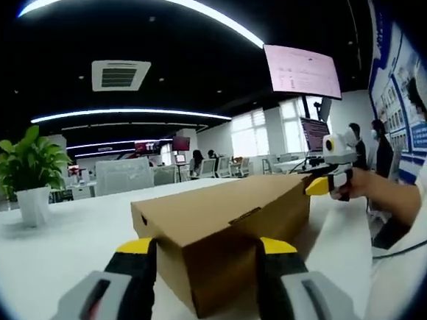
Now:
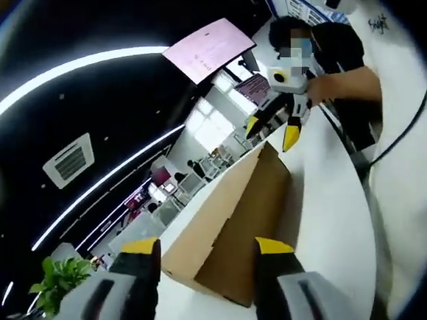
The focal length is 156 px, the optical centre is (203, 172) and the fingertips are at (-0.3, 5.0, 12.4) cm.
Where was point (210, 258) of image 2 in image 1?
[210, 238]
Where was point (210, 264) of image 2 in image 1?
[206, 244]
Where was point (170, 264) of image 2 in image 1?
[153, 213]
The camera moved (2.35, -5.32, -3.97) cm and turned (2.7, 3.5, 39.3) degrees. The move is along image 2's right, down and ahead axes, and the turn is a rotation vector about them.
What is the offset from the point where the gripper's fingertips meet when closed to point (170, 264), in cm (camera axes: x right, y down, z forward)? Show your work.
In image 1: (153, 213)
Lens distortion: too large to triangulate
Estimated depth ≈ 19.6 cm
Right of the camera ≈ -4.8 cm
Down from the camera ≈ 13.4 cm
Offset = (right, down, depth) − fingertips = (-4.8, 13.4, 19.6) − (-0.3, 5.0, 12.4) = (-4.5, 8.4, 7.2) cm
Between the fingers? no
